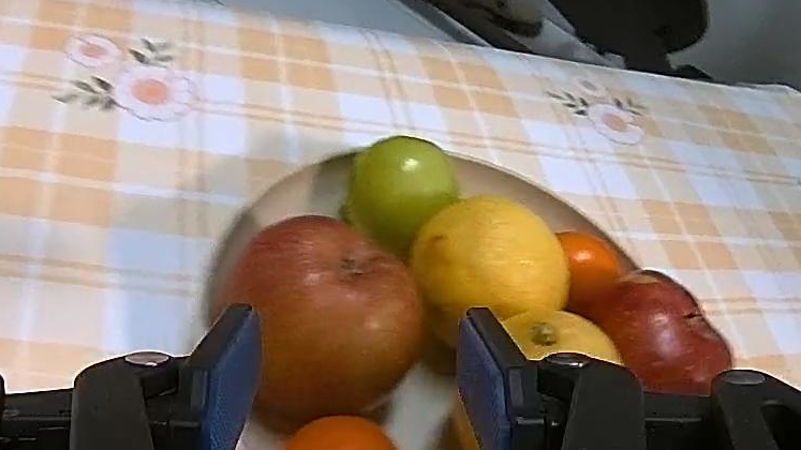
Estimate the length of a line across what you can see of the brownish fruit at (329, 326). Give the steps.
Actual size: about 6.3 cm
Endpoints: (286, 219), (363, 410)
Apparent size = sqrt((363 - 286)^2 + (410 - 219)^2) = 206 px
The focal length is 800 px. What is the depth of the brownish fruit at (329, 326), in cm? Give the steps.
Depth = focal length * actual size / apparent size = 800 * 6.3 / 206 = 24.5 cm
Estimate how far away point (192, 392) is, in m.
0.10
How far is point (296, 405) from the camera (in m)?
0.23
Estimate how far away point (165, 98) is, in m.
0.36
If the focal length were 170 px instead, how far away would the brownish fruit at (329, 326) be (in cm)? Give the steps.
Depth = focal length * actual size / apparent size = 170 * 6.3 / 206 = 5.2 cm
